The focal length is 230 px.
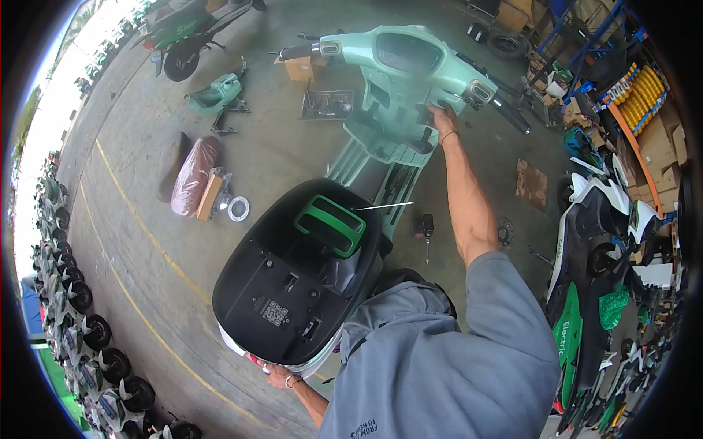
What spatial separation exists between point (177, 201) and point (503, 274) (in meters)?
1.87

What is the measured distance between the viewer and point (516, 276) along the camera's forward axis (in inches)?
9.19

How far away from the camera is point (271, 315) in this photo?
37.3 cm

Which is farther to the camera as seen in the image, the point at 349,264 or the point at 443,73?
the point at 349,264

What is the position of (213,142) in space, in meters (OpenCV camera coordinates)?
(-1.074, -0.580, 1.434)

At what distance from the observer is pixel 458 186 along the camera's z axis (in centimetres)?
41.7

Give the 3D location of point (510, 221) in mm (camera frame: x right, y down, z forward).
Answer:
(985, 25, 1160)

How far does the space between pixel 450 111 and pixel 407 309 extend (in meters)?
0.48

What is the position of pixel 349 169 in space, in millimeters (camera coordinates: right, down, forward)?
(-13, -234, 1087)

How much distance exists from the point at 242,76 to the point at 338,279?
203.1 cm

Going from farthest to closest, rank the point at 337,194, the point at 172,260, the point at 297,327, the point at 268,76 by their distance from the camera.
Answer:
the point at 268,76, the point at 172,260, the point at 337,194, the point at 297,327

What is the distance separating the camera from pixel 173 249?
54.01 inches

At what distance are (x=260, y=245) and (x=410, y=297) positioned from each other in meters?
0.35

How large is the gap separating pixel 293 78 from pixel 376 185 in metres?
1.30

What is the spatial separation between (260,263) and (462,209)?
408 mm

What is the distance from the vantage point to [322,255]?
550 millimetres

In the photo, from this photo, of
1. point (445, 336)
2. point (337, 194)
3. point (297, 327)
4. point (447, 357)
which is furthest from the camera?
point (337, 194)

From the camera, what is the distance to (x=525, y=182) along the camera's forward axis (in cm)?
144.8

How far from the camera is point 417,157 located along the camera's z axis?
817 mm

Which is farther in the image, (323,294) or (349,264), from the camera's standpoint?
(349,264)

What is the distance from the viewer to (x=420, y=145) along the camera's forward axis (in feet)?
2.83

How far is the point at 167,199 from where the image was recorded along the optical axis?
135.5 cm
